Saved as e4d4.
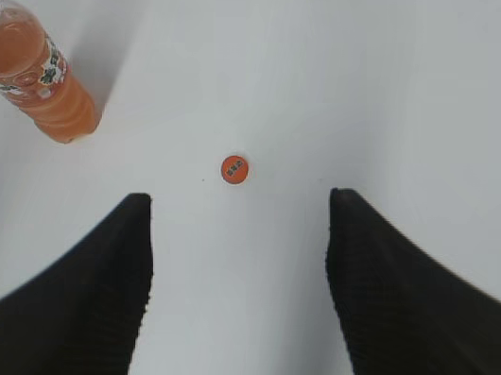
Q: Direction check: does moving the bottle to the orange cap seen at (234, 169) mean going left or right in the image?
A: Right.
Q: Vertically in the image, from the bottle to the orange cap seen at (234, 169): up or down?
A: Down.
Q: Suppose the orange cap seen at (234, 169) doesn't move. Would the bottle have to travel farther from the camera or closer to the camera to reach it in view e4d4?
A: Farther.
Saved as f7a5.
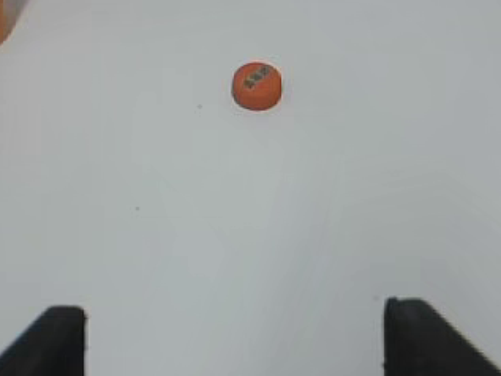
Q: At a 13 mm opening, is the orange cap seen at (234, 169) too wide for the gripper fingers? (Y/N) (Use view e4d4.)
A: Y.
